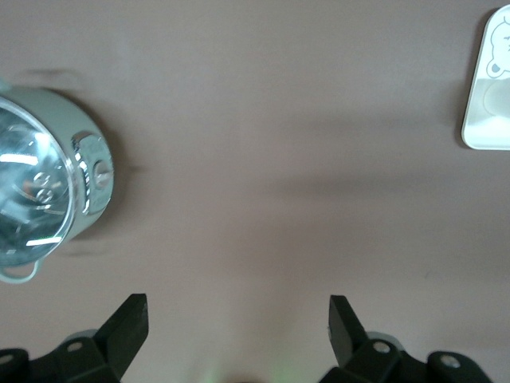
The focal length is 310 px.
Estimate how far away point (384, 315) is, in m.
0.64
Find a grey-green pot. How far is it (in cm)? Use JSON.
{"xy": [48, 187], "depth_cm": 49.1}
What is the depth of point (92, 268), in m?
0.59
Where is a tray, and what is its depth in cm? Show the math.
Location: (486, 104)
Edge pixels: (485, 25), (485, 150)
Apparent size = 150 - 25 = 125 px
Real size ≈ 19.9 cm
Distance = focal length × real size / apparent size = 310 × 19.9 / 125 = 49.4 cm
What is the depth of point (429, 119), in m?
0.53
